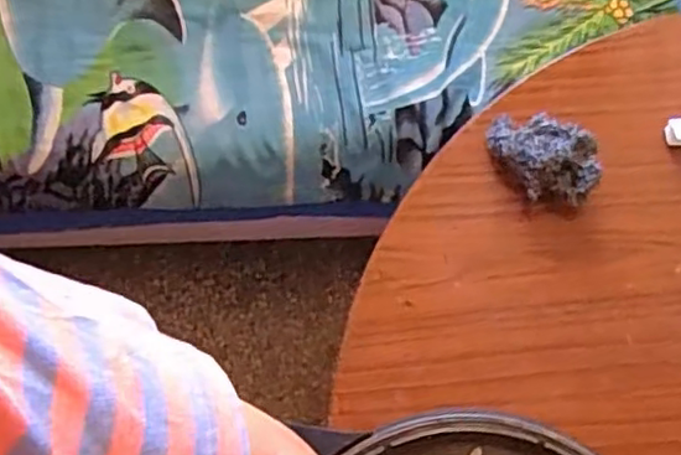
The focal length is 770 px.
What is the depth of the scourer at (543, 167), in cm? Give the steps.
Edge pixels: (491, 161), (600, 161)
Actual size ~ 10.3 cm
Size in pixels = 600 - 491 = 109 px
Depth = focal length * actual size / size in pixels = 770 * 10.3 / 109 = 72.8 cm
